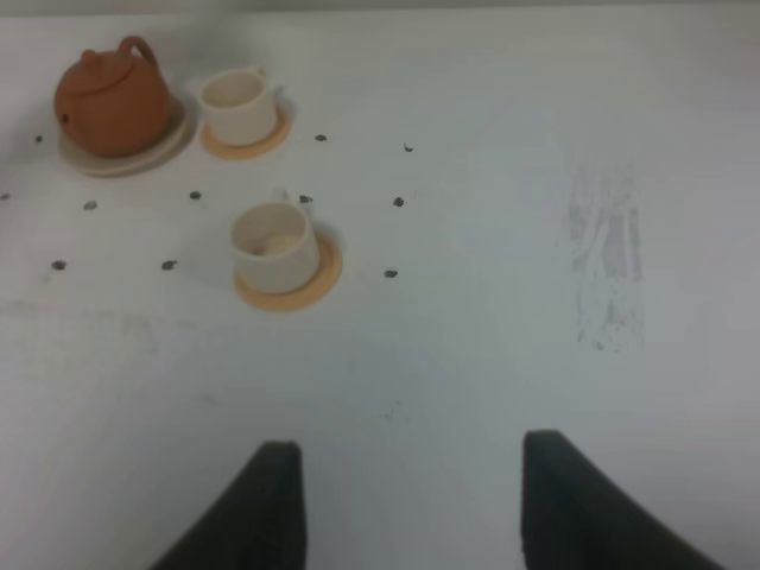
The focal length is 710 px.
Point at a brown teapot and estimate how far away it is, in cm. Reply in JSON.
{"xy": [112, 95], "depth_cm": 53.7}
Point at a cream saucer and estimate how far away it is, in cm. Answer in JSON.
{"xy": [90, 165], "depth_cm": 57.2}
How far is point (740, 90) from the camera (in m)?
0.565
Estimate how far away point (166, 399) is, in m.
0.435
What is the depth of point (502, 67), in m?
0.623
